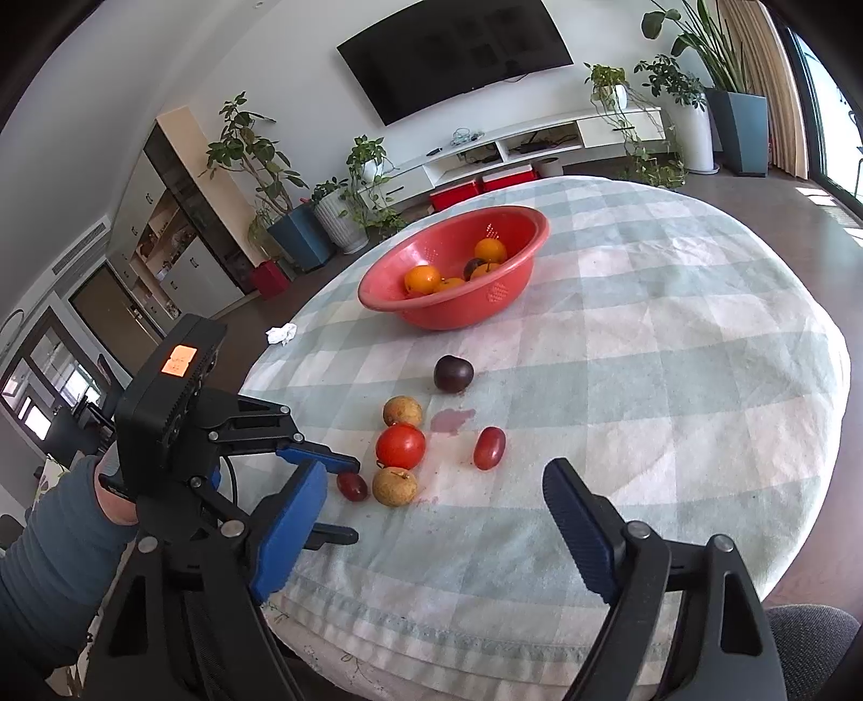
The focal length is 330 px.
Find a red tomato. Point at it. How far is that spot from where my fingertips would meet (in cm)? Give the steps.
Where the fingertips would meet: at (435, 465), depth ~ 12.9 cm
Red tomato: at (399, 446), depth ~ 20.8 cm
Forward = object depth - fingertip depth = 20.8 - 12.9 = 7.9 cm
Right of the fingertips ~ -2.2 cm
Down from the fingertips ~ 1.0 cm
Distance = sqrt(forward**2 + right**2 + down**2) = sqrt(7.9**2 + (-2.2)**2 + 1.0**2) = 8.3 cm
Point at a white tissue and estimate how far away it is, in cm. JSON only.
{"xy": [280, 334], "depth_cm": 45.8}
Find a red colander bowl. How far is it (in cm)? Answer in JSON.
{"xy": [445, 247], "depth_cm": 38.2}
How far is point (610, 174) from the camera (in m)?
1.509
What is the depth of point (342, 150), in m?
2.033
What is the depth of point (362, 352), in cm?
35.4
